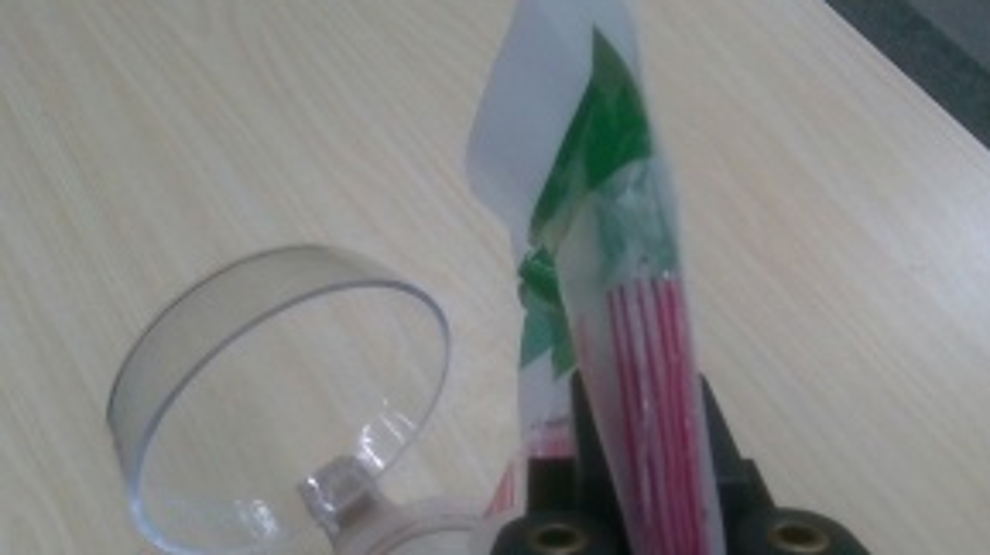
the lid located at (282,375) grasp width (centimeters): 7
